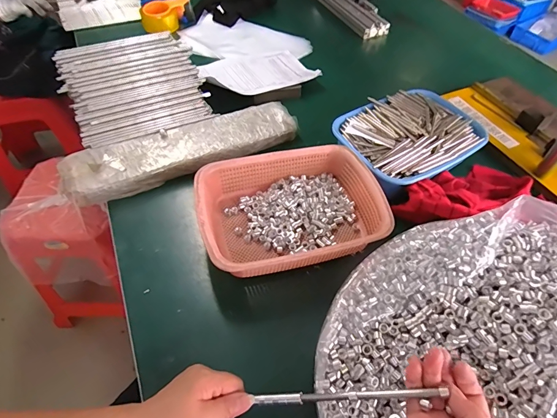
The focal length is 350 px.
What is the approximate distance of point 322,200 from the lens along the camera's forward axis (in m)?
0.630

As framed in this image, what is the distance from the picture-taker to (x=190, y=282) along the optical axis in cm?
54.4

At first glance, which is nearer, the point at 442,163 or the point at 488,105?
the point at 442,163

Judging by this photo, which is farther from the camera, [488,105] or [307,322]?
[488,105]

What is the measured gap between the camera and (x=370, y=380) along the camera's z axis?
0.414m

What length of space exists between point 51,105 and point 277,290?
1.162 m

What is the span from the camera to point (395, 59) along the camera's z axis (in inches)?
44.72

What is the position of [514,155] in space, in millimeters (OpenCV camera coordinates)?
(505, -115, 735)

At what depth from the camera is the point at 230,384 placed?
39.9 cm

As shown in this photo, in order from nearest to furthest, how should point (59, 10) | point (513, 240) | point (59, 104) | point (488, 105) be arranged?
1. point (513, 240)
2. point (488, 105)
3. point (59, 10)
4. point (59, 104)

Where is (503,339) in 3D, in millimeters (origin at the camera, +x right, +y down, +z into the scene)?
(258, 149, 394)

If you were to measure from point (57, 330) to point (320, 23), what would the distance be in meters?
1.436

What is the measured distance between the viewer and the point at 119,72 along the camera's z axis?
749 millimetres

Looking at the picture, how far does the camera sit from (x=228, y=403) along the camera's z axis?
390mm

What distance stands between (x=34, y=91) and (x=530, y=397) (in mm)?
1490

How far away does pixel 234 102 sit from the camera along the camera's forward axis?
0.790 m

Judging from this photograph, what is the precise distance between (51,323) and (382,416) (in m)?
1.185

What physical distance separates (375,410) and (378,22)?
1043 millimetres

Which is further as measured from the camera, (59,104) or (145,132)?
(59,104)

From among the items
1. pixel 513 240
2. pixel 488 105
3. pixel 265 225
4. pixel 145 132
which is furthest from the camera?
pixel 488 105

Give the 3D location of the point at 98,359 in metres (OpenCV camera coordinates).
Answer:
(-0.548, 0.460, 1.094)

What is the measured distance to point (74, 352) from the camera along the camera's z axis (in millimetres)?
1126

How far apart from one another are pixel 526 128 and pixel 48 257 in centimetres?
121.1
